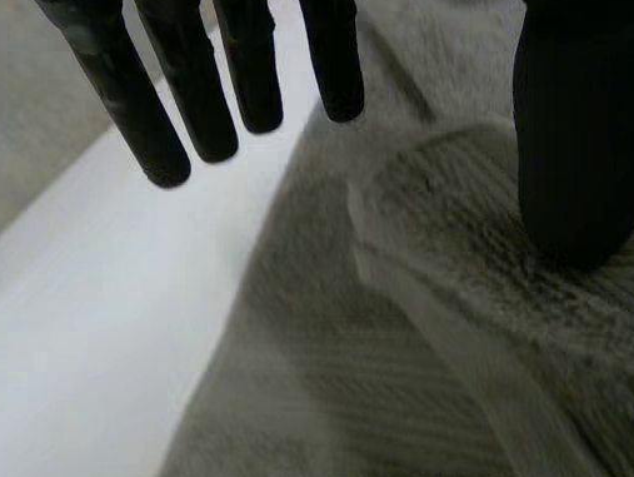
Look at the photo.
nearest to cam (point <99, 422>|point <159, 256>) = point <99, 422>
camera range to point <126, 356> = 242 millimetres
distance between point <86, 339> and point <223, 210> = 105 millimetres
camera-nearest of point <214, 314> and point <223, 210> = point <214, 314>
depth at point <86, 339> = 276 millimetres
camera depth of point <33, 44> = 484 millimetres
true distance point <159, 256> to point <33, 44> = 337 millimetres
